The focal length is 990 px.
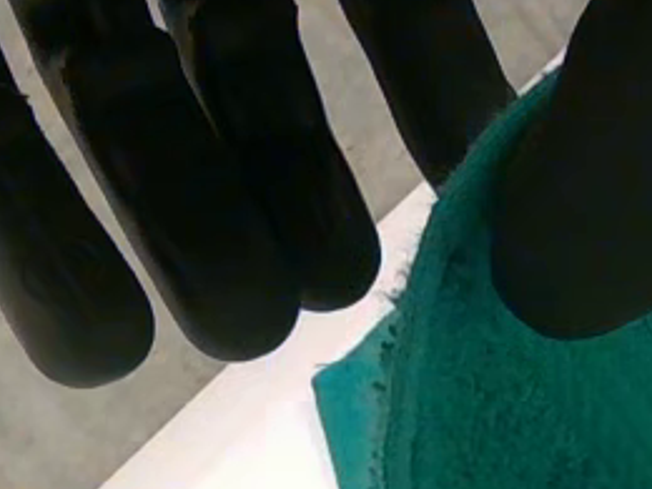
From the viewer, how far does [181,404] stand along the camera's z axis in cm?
67.0

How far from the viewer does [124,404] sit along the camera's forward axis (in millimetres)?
665

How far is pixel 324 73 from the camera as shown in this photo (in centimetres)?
66.2

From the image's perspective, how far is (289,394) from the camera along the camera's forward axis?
0.528 meters

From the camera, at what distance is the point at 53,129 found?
2.091 feet

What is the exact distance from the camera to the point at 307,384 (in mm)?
520

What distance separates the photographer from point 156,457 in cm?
61.7

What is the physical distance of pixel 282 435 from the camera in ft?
1.583

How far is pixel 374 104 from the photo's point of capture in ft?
2.201
